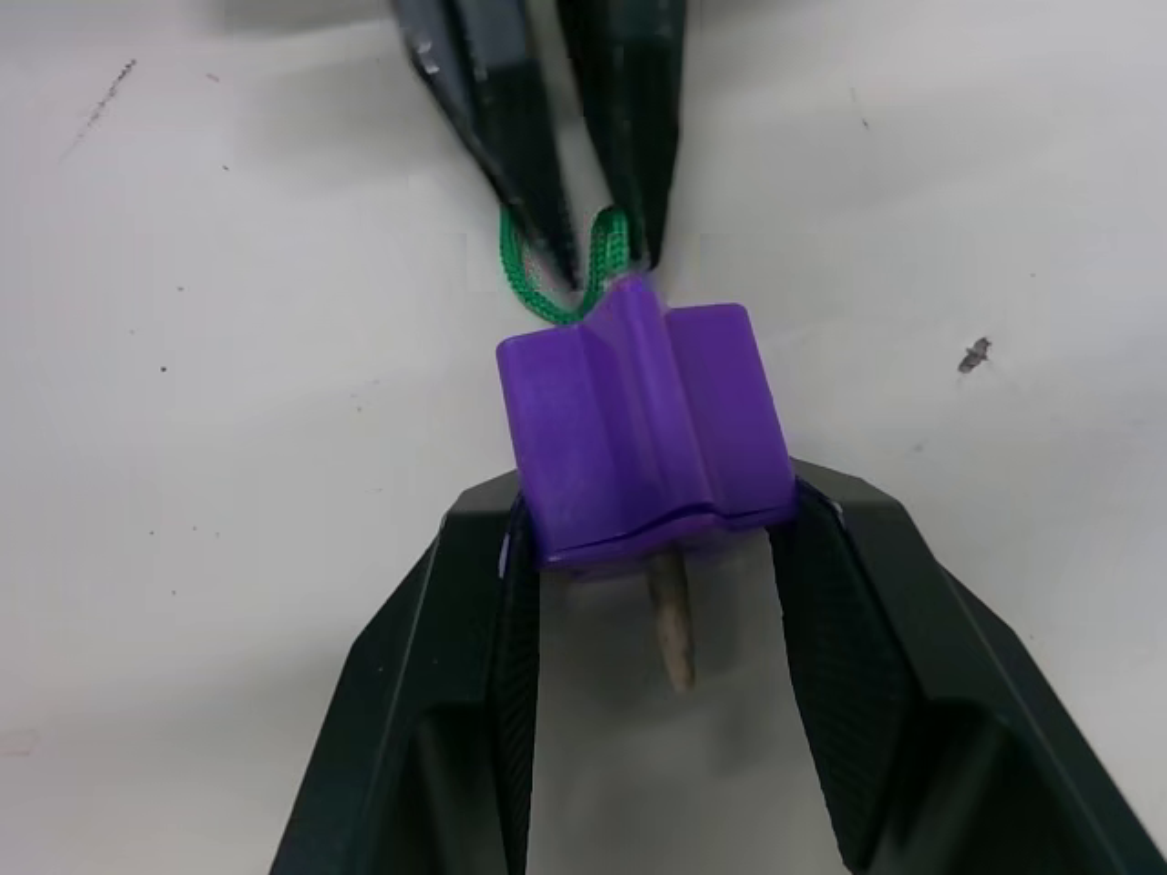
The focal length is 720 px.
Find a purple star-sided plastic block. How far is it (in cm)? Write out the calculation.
Pixel: (646, 432)
Opposite edges: (609, 288), (672, 541)
Size in the image = √((672 − 609)² + (541 − 288)²) = 261 px
Real size ≈ 2.9 cm
Distance = focal length × real size / size in the image = 720 × 2.9 / 261 = 8.0 cm
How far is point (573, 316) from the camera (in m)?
0.107
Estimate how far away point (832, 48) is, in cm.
13.1
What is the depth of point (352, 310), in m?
0.113
